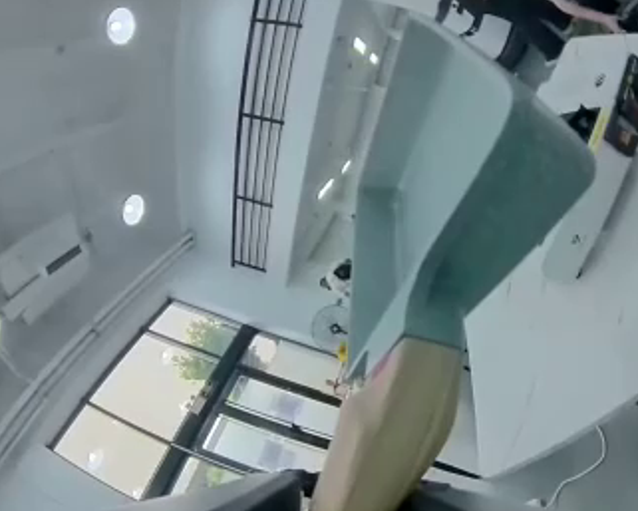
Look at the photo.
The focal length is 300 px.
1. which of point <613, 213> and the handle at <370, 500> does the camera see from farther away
point <613, 213>
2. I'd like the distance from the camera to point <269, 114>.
about 16.1ft
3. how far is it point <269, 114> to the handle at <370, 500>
about 17.9ft
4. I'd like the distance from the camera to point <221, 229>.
about 20.7ft
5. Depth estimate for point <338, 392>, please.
about 15.2ft
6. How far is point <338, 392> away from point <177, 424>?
about 8.7ft
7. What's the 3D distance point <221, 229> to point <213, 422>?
about 12.6ft
